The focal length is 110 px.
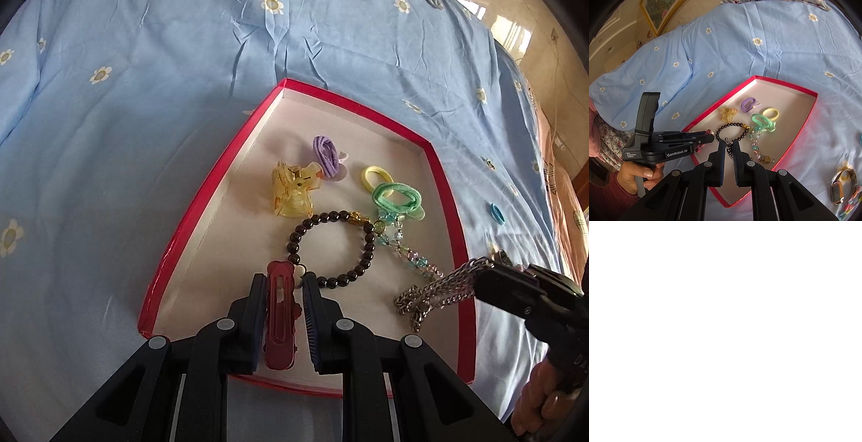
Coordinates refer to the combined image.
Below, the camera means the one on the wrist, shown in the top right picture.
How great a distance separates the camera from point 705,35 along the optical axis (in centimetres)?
50.0

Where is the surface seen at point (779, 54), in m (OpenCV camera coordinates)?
(0.215, -0.260, 0.343)

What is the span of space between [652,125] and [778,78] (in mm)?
353

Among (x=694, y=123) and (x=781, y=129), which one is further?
(x=694, y=123)

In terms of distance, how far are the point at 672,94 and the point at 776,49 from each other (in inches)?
26.10

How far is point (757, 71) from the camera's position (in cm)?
39.6

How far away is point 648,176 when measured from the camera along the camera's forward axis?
110 millimetres

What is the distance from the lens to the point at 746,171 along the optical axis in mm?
71

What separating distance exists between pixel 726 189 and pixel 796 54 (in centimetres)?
49.1

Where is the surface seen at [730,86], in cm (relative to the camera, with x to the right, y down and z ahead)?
(1.1, -12.1, 40.6)

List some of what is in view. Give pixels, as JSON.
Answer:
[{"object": "colourful bead bracelet", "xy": [849, 205]}, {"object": "gold watch", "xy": [839, 189]}]

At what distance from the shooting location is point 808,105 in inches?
7.40

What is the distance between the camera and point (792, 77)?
0.862 ft

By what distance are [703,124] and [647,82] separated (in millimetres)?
650

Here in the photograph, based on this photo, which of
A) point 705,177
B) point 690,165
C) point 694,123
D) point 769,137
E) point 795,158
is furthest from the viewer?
point 694,123

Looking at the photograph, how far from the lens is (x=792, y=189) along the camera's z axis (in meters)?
0.047

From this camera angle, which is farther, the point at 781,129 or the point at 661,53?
the point at 661,53

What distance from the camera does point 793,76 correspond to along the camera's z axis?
0.264m
